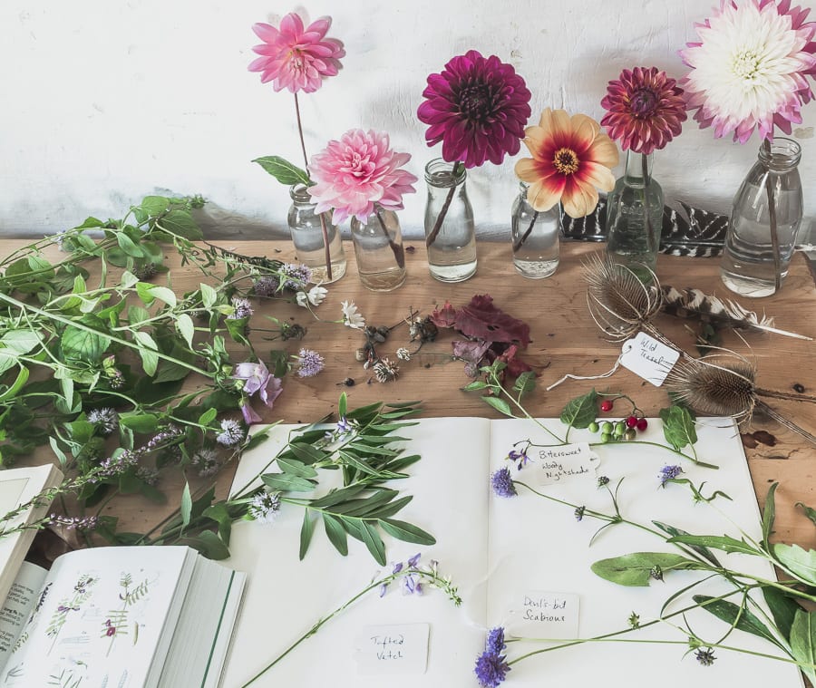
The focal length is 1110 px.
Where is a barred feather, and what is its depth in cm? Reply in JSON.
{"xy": [717, 311], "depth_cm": 94.7}
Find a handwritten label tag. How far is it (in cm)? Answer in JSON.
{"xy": [393, 649], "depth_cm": 78.2}
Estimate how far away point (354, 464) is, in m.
0.864
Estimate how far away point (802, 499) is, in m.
0.835
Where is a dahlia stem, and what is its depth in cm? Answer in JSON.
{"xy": [306, 169], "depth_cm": 100.6}
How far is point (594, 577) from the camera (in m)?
0.805
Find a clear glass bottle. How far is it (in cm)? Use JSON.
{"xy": [758, 218], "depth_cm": 94.1}
